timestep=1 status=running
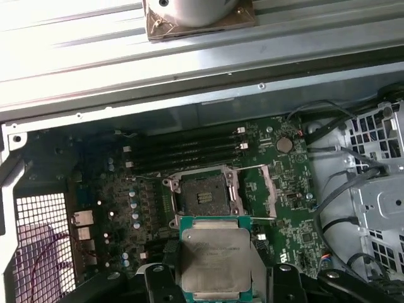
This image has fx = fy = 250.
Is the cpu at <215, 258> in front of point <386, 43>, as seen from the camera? Yes
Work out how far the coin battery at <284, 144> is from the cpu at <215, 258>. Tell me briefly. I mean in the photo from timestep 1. Straight line: 8.3 inches.
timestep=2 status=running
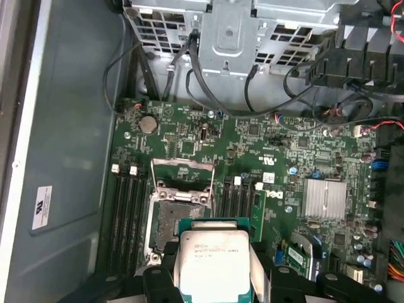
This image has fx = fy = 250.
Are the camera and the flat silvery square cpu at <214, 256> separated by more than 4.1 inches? Yes
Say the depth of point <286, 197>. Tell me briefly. Around 11.3 inches.
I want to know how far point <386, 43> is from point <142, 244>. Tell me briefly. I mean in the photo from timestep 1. Close to 17.3 inches.
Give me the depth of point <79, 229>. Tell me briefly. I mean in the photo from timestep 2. Approximately 9.5 inches.
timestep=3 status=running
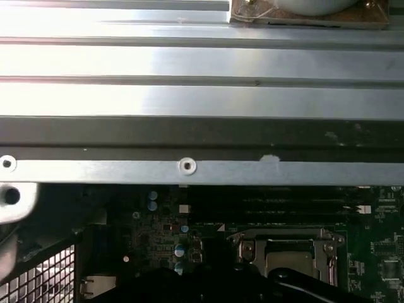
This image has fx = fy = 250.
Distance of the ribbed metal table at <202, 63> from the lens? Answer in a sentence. That's 9.9 inches.
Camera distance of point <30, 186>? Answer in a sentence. The depth is 2.8 inches.
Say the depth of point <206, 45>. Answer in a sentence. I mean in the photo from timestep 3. It's about 9.9 inches away.
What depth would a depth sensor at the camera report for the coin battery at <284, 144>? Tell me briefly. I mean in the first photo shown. Maybe 12.8 inches.
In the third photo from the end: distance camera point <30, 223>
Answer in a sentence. Point <30, 223> sits about 9.2 inches away.
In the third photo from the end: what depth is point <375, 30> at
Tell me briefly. Maybe 14.0 inches.
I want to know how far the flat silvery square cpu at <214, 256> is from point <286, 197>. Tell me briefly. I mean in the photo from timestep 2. roughly 6.3 inches
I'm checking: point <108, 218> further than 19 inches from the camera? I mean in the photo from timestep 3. No
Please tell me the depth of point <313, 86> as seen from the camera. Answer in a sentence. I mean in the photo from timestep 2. I'd estimate 10.7 inches.
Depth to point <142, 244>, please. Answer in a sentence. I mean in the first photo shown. The depth is 12.8 inches.
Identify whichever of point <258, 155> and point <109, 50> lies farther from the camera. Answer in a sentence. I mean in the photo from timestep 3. That's point <109, 50>.
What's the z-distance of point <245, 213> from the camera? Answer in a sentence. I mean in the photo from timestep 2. It's 11.1 inches away.
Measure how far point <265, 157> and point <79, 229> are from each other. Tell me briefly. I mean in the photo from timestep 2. roughly 8.2 inches
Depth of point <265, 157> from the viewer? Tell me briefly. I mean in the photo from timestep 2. Estimated at 11.4 inches.
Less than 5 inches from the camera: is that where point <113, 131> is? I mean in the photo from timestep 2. No
